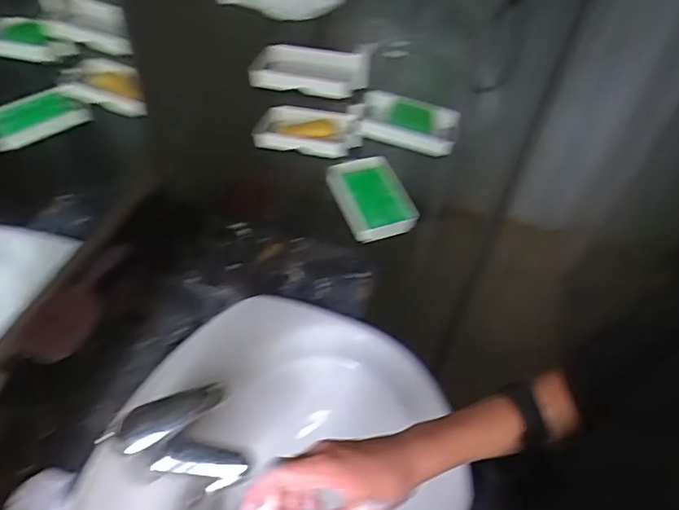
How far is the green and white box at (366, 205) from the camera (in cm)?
77.2
